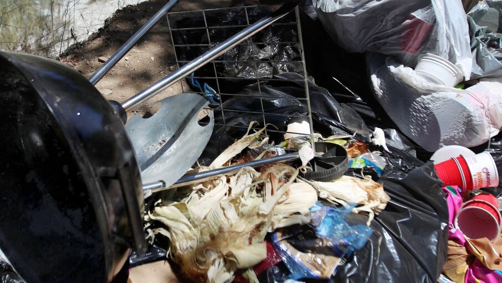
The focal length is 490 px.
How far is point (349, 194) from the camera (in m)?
1.731
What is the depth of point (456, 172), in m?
2.039
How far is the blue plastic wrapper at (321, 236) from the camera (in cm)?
153.8
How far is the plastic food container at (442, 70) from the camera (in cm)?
227.0
